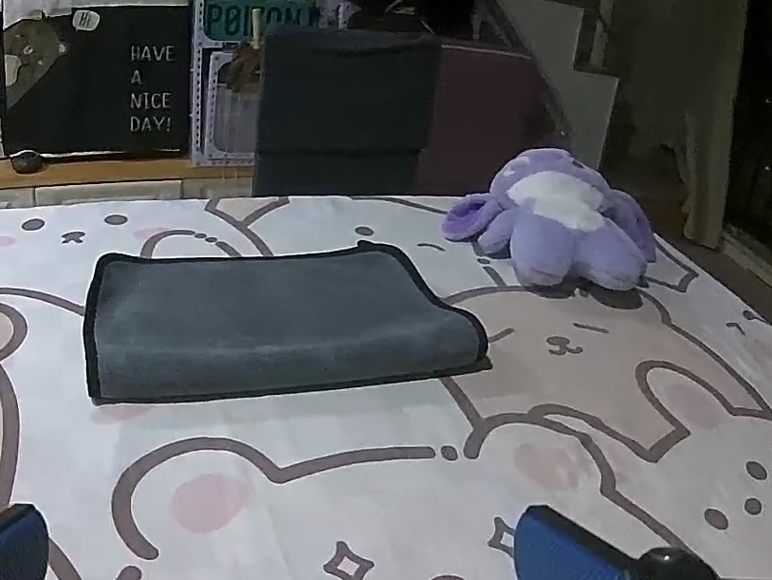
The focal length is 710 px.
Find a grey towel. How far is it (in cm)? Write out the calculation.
Pixel: (274, 322)
Endpoints: (82, 331), (468, 311)
Apparent size = √((468 - 82)² + (331 - 311)²) = 387 px
Real size ≈ 30.7 cm
Depth = focal length × real size / apparent size = 710 × 30.7 / 387 = 56.3 cm
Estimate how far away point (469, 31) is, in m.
2.154
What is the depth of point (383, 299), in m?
0.605
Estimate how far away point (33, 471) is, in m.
0.422
